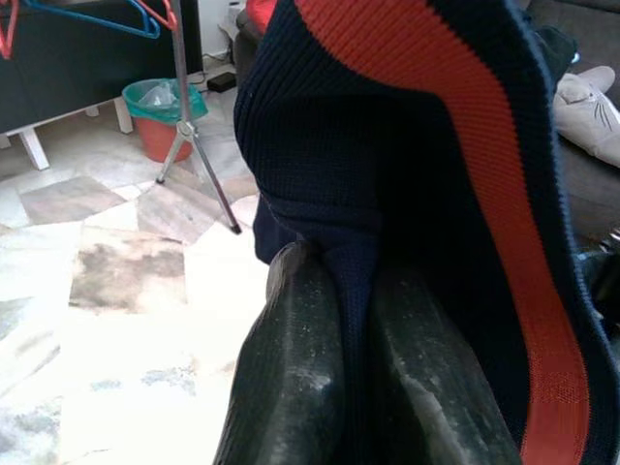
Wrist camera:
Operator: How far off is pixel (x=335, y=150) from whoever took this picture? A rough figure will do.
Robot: Maybe 3 in.
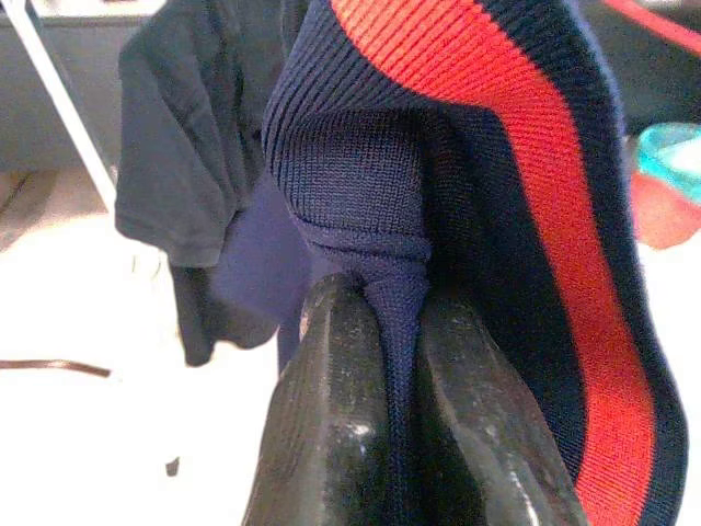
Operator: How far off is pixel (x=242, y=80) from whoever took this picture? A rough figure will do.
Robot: Maybe 18 in.
